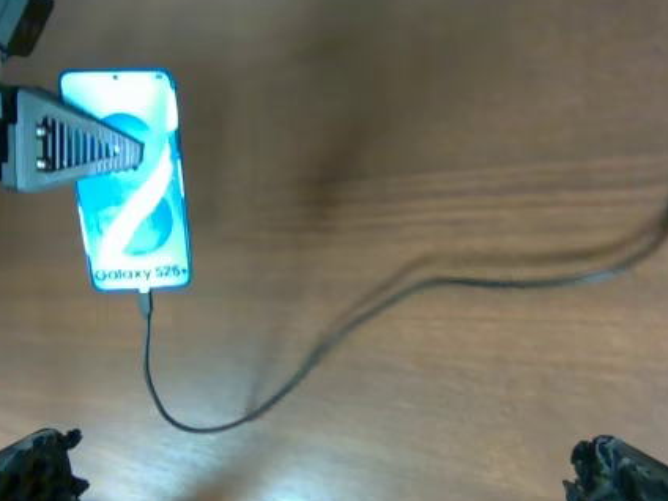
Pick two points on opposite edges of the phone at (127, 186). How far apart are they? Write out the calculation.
Actual size ≈ 15.7 cm
Opposite edges: (116, 69), (137, 288)
Size in the image = √((137 - 116)² + (288 - 69)²) = 220 px
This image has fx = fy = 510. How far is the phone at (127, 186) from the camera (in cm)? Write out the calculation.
Distance = focal length × actual size / size in the image = 510 × 15.7 / 220 = 36.4 cm
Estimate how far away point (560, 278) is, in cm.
31.7
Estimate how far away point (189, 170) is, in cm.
52.8
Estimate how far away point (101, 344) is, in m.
0.595
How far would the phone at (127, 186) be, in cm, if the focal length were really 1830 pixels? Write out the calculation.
Distance = focal length × actual size / size in the image = 1830 × 15.7 / 220 = 130.6 cm
